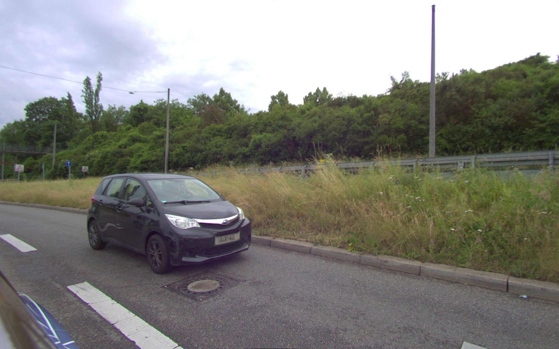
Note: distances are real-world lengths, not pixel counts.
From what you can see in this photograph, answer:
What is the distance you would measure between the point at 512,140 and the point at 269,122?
22.7m

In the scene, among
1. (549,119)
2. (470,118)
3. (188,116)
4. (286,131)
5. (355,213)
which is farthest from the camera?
(188,116)

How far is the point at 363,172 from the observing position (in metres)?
8.06

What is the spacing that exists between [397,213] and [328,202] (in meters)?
1.75

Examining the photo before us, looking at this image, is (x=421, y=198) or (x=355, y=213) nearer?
(x=421, y=198)

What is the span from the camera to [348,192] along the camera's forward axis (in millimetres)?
7228

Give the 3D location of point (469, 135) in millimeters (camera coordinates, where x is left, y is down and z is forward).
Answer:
(-12939, -2483, 19353)

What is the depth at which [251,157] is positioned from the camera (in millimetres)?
31808

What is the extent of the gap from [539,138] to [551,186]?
54.2ft

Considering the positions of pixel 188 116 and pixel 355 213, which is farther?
pixel 188 116

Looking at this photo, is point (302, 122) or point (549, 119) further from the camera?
point (302, 122)

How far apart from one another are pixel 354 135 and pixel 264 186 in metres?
16.9

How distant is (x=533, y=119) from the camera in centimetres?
1751

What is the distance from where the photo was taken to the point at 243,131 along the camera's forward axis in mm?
35433

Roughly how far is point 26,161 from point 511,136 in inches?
3931

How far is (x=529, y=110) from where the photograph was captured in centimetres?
1720

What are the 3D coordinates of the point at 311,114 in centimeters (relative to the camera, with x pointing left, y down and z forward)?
(-406, -640, 3221)

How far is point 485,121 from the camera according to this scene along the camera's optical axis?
18.7 metres

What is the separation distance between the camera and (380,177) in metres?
7.13

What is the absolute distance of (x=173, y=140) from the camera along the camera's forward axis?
44048mm

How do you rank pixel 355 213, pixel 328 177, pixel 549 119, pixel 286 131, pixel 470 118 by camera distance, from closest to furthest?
pixel 355 213
pixel 328 177
pixel 549 119
pixel 470 118
pixel 286 131

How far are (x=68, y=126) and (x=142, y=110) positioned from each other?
2002cm

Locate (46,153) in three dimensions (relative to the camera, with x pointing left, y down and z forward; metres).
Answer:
(55.76, -4.81, 70.68)
